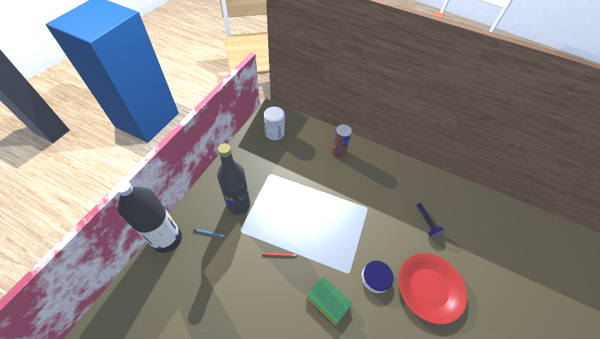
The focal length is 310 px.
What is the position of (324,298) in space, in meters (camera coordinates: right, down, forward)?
(0.066, 0.348, 0.830)

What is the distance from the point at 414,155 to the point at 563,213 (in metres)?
0.539

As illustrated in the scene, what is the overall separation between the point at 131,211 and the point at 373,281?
0.649 metres

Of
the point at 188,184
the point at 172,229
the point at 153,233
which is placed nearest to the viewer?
the point at 153,233

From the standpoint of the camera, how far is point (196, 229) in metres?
0.946

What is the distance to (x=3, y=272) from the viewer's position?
1.640 m

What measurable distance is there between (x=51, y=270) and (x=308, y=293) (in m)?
0.618

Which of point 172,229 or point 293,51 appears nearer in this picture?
point 172,229

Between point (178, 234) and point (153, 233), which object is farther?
point (178, 234)

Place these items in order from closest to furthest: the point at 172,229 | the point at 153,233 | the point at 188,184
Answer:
the point at 153,233 → the point at 172,229 → the point at 188,184

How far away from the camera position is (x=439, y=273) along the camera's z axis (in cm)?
90.9

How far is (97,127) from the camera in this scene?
222.3 cm

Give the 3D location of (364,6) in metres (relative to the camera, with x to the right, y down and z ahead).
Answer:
(0.184, -0.465, 0.874)

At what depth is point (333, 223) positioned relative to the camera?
3.241 feet

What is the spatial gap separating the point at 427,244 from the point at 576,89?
22.20 inches

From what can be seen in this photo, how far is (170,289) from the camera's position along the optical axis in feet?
2.803

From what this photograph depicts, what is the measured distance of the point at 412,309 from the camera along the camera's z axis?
2.734 feet

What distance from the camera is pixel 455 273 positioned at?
0.896m

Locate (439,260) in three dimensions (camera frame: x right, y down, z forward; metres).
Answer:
(0.416, 0.271, 0.916)

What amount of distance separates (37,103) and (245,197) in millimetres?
1852

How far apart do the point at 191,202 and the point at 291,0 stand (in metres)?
0.720

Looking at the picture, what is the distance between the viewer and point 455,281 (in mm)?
889
